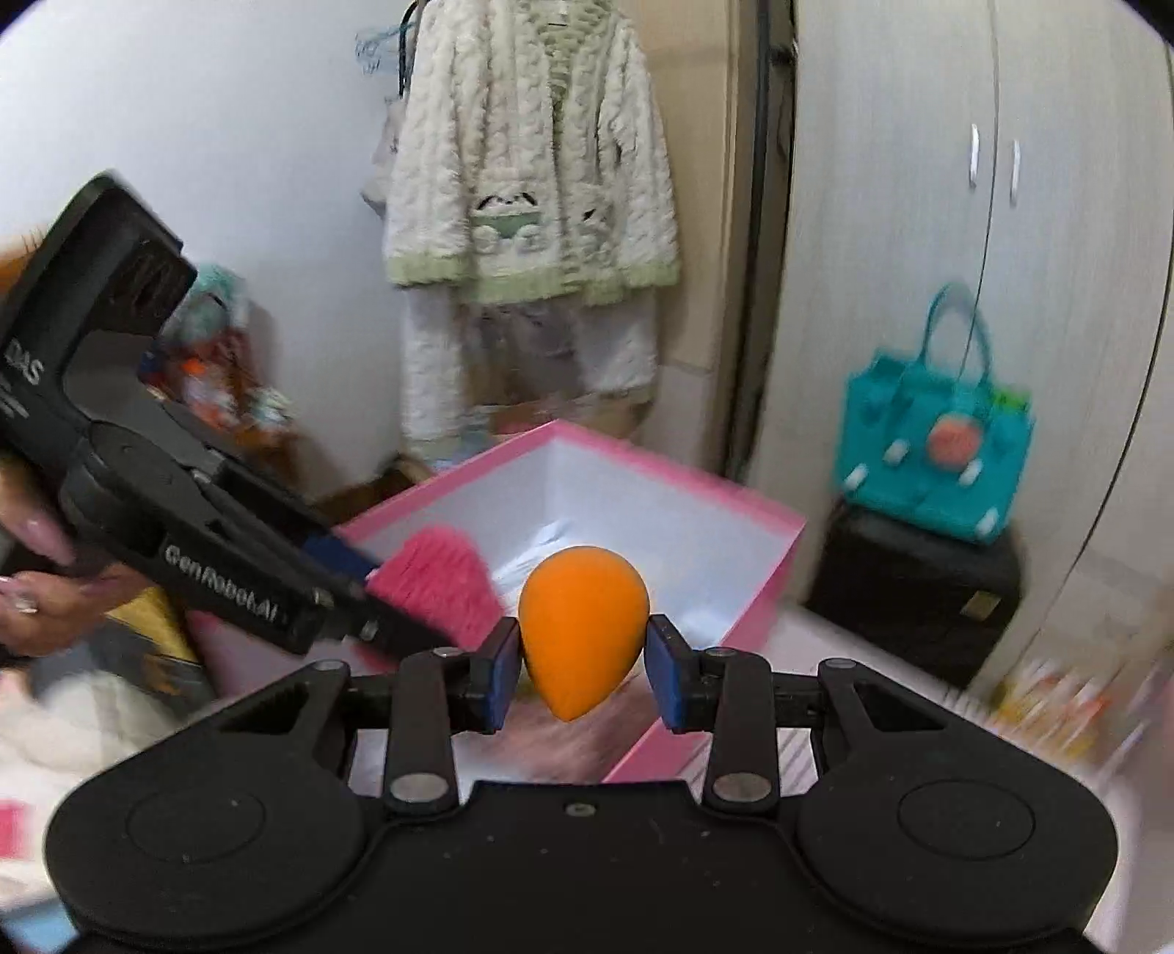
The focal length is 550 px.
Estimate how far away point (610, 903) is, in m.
0.041
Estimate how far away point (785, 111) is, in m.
0.884
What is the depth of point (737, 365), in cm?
77.3
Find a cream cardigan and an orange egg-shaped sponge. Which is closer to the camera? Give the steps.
Cream cardigan: pixel (532, 183), depth ≈ 79.4 cm
Orange egg-shaped sponge: pixel (585, 601), depth ≈ 13.5 cm
Depths: 13.5 < 79.4
Answer: orange egg-shaped sponge
